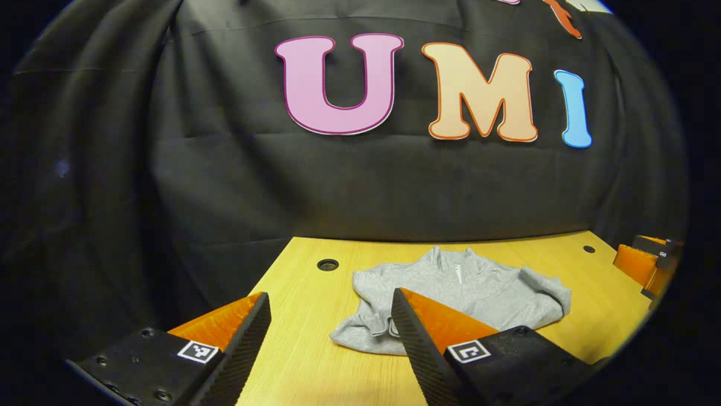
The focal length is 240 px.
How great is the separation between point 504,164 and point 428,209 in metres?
0.27

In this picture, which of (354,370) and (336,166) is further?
(336,166)

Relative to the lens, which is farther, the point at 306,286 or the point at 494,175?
the point at 494,175

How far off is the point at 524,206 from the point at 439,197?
301 millimetres

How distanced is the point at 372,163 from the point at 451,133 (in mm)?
224

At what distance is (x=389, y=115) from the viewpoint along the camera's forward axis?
1.784ft

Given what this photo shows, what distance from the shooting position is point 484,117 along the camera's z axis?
53.8 centimetres

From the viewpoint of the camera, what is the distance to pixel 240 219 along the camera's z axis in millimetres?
641

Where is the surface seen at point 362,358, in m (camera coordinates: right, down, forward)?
(0.012, 0.276, 0.300)

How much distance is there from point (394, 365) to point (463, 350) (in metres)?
0.30

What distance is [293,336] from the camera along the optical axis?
339mm

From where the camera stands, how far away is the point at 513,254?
57.7 centimetres

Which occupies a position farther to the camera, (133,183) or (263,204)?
(263,204)

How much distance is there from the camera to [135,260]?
38.0 centimetres

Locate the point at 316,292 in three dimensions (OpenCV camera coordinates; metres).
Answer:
(-0.088, 0.214, 0.463)

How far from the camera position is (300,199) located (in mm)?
638

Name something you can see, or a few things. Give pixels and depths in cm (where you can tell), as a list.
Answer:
- wooden table [304, 382]
- grey garment [462, 289]: 42.6 cm

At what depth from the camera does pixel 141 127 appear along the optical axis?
392 mm
